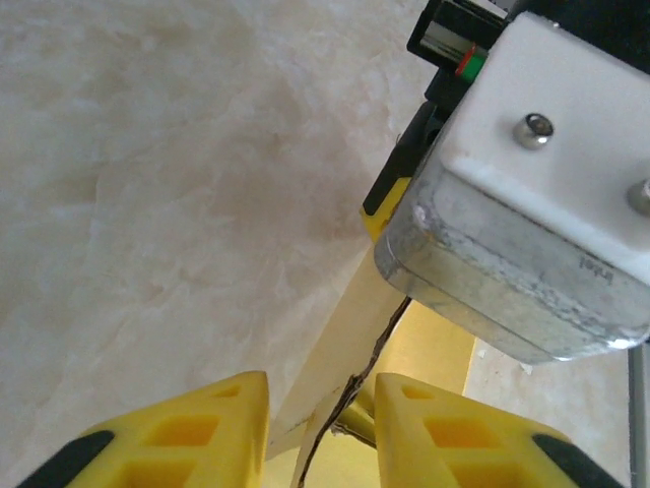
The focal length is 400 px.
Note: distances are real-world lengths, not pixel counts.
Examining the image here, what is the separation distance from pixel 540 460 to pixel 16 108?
34.0 cm

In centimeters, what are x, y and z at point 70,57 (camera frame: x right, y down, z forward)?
(-18.5, -14.2, 29.5)

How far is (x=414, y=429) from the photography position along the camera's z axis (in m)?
0.066

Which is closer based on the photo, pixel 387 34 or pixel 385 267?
pixel 385 267

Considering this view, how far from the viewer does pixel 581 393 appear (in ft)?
1.037

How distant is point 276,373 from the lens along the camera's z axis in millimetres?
252

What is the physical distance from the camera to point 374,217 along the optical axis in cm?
15.7

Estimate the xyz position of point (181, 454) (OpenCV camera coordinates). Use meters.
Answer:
(-0.020, 0.031, 0.059)

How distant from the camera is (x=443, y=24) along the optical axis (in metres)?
0.108

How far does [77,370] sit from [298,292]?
138 mm

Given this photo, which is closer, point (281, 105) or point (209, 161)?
point (209, 161)

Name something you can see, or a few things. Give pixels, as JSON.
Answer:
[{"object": "box", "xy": [345, 325]}]

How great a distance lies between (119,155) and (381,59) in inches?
10.73

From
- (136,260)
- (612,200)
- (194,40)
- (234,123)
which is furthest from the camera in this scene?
(194,40)

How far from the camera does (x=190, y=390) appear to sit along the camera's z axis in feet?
0.780

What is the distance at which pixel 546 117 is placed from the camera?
0.209ft

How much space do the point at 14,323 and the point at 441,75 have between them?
0.246 m

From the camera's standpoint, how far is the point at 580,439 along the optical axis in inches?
11.75
